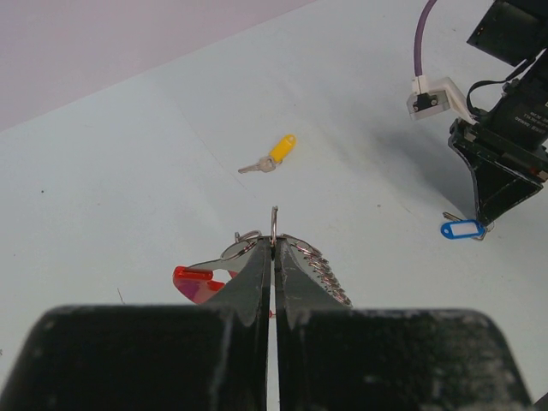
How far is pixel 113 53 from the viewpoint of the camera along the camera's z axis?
0.552 metres

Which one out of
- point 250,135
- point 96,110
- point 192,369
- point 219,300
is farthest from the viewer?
point 96,110

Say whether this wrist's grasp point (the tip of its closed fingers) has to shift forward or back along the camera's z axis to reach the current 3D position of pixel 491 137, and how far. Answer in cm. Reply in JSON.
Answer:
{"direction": "forward", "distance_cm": 18.4}

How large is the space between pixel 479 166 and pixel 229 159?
0.317m

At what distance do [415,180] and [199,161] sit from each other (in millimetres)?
305

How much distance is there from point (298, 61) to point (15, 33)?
42.4 cm

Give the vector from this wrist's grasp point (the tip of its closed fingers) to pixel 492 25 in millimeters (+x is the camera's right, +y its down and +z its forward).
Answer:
(192, -179, 142)

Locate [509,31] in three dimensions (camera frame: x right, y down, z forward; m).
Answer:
(0.202, -0.154, 0.289)

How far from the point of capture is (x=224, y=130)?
0.517 metres

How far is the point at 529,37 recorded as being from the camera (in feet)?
0.931

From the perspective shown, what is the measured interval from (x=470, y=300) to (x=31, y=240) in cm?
54.8

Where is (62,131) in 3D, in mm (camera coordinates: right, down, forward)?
(-348, -125, 539)

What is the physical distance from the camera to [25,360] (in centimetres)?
3.2

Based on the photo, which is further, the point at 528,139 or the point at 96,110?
the point at 96,110

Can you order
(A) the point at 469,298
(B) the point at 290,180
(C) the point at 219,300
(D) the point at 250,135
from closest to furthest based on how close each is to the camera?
(C) the point at 219,300
(A) the point at 469,298
(B) the point at 290,180
(D) the point at 250,135

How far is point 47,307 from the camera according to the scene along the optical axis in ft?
1.286

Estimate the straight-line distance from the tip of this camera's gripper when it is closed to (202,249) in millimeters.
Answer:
286

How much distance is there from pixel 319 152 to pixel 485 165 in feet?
0.688

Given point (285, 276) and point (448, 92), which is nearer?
point (285, 276)

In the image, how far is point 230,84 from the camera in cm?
57.0

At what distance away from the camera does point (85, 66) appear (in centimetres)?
54.3

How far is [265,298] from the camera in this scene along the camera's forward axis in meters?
0.085

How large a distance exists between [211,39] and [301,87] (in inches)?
8.36

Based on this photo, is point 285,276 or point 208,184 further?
point 208,184

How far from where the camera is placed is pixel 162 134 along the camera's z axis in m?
0.523

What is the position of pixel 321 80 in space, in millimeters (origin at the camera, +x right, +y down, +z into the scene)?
(75, -213, 559)

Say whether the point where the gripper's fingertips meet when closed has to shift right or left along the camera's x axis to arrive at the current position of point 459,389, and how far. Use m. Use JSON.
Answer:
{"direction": "right", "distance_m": 0.018}
